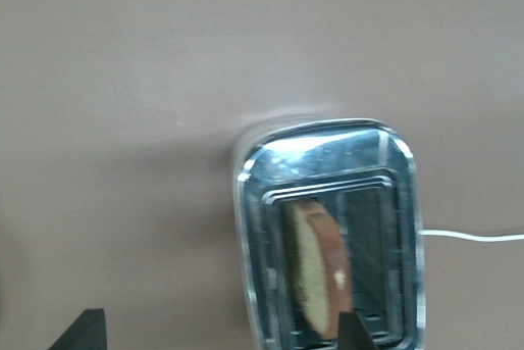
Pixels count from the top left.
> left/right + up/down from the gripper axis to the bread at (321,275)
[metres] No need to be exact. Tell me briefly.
Shift 0.06 metres right and 0.03 metres down.
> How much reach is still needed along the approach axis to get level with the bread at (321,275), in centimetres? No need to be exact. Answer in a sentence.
In the gripper's forward direction, the gap from the tips to the bread at (321,275) measures 12 centimetres.
